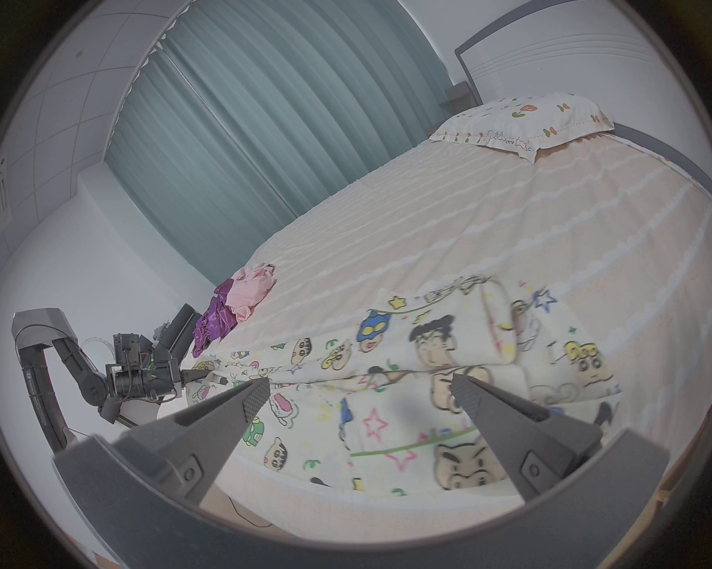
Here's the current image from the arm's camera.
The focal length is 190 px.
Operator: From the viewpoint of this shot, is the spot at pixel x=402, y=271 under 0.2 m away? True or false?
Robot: false
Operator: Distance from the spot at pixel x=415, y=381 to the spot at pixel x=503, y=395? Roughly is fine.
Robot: ~10 cm
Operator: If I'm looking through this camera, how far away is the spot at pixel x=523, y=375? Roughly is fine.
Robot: ~10 cm
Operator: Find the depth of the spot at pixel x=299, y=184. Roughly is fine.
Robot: ~146 cm
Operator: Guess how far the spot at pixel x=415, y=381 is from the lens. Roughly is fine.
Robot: ~15 cm
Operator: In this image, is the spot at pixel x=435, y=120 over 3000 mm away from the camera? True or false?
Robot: false
